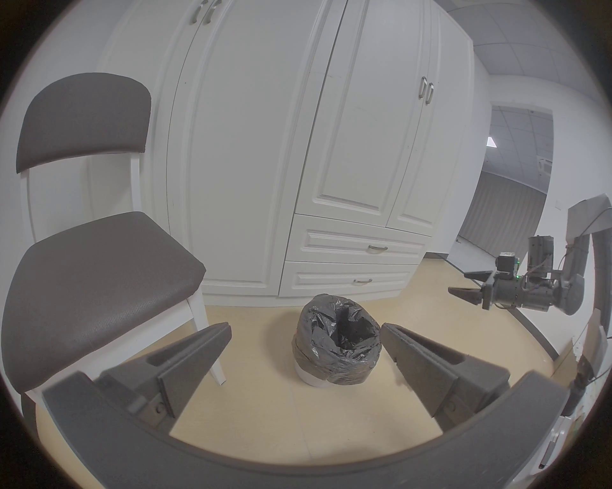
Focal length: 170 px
Which of the spot at [251, 256] and the spot at [345, 137] is at the front, depth-wise?
The spot at [345, 137]

In this image, which is closer: the spot at [433, 306] or the spot at [311, 233]?
The spot at [311, 233]

From where the camera sits, does the spot at [404, 316] lie nearer than the spot at [236, 213]? Yes or no?
No

How far is the spot at [273, 227] from where the picture was taken? Measure in inches.
20.8 inches

